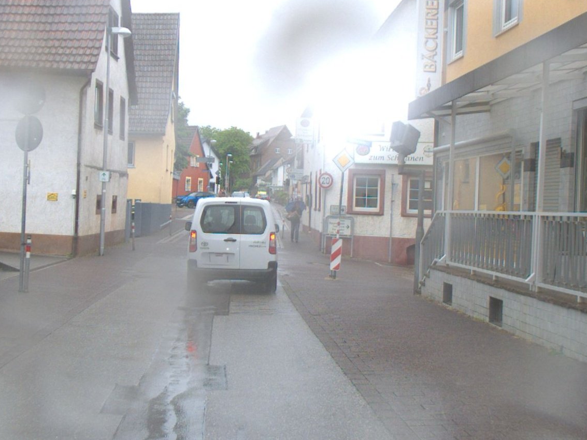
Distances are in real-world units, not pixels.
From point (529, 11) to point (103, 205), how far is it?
15482 mm

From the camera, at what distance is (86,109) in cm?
2338

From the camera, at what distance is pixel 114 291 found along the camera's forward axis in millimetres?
15507

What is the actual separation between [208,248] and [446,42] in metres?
8.05

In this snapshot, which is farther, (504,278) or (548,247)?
(504,278)

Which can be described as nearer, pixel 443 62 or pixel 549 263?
pixel 549 263

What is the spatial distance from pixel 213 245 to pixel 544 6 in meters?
6.99

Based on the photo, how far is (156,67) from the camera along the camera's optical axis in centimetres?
4167

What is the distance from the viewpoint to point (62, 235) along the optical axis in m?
23.4

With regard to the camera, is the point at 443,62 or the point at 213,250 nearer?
the point at 213,250

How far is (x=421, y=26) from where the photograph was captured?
64.4 ft

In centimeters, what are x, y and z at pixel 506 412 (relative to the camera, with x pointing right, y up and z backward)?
(165, -143, -667)

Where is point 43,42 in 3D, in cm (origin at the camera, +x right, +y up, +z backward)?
(-731, 494, -2394)

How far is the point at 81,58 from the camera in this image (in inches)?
921

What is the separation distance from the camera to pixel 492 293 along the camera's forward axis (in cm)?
1176

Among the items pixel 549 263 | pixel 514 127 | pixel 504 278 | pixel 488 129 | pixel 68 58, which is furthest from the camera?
pixel 68 58

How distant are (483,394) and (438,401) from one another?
48cm

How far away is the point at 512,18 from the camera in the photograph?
53.4 feet

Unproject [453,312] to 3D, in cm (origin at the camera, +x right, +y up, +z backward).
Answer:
(243, -135, -1299)

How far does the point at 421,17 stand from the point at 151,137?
21938 millimetres

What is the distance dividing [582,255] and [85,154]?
16864mm

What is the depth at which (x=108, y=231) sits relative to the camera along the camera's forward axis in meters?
27.1

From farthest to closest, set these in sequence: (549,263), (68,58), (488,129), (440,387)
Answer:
(68,58), (488,129), (549,263), (440,387)
